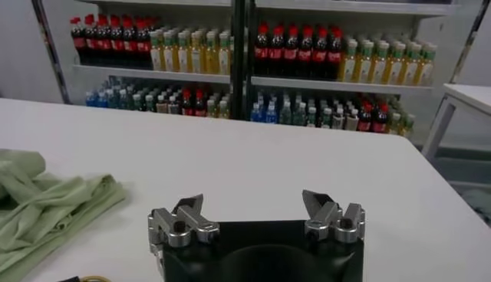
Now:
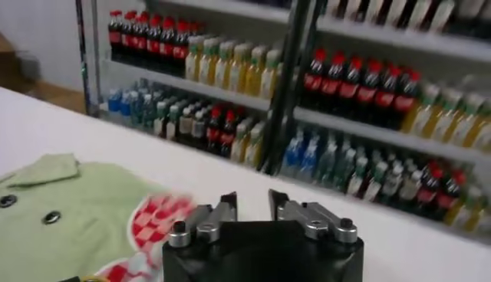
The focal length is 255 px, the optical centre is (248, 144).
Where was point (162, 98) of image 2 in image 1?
[135, 91]
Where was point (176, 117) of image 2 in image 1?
[153, 105]
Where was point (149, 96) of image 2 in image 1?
[123, 91]
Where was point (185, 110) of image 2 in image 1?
[159, 97]
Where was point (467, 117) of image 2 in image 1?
[381, 60]
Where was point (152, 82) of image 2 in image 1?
[121, 78]
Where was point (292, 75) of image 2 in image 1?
[243, 49]
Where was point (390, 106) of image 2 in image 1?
[325, 61]
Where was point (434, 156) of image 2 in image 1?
[366, 95]
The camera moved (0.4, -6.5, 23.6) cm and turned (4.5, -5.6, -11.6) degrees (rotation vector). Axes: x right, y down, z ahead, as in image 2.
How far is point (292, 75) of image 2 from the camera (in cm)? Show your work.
Match in image 1: (243, 49)
Lens distortion: small
Without the rotation = (243, 49) rotated by (-4.5, 5.6, 11.6) degrees = (284, 74)
Parallax in x = 284 - 292 = -8 px, too small to triangulate
Depth ~ 96.4 cm
